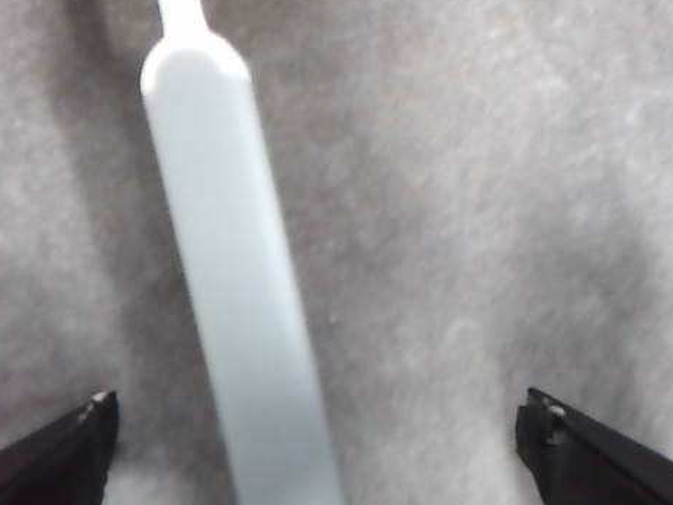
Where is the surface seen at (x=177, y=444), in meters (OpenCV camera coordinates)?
(-0.034, 0.041, 0.139)

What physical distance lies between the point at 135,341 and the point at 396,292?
0.058 metres

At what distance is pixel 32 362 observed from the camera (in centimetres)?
13.9

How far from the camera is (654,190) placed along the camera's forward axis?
0.501 ft

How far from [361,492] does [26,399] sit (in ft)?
0.241

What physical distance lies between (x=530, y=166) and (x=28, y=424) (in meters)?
0.123

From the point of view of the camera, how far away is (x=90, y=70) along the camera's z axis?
14.9 centimetres

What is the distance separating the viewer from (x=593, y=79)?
15.7 centimetres

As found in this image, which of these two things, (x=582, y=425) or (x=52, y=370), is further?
(x=52, y=370)

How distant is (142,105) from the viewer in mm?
149

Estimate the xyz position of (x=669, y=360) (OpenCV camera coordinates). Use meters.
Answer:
(0.073, 0.024, 0.147)

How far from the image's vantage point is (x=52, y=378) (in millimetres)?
139

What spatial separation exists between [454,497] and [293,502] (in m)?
0.037

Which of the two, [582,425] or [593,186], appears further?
[593,186]

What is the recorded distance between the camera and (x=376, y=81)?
0.496 ft

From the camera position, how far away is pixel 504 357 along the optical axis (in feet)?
0.471

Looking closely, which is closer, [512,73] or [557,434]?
[557,434]

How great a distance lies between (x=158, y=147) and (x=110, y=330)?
4.4 cm

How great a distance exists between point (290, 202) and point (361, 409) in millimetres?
47

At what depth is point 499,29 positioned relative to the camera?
15.7 cm

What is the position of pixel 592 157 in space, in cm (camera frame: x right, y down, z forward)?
(5.8, -2.2, 15.3)
